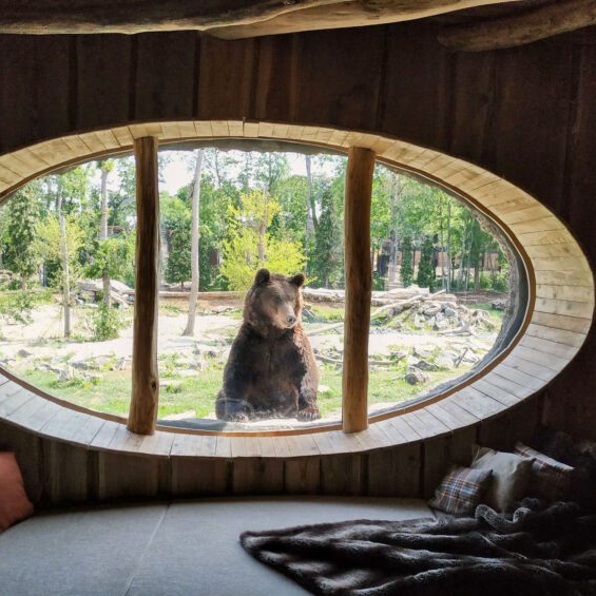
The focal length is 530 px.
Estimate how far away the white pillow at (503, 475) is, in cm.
216.5
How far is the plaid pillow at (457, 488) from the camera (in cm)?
225.6
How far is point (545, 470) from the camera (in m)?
2.12
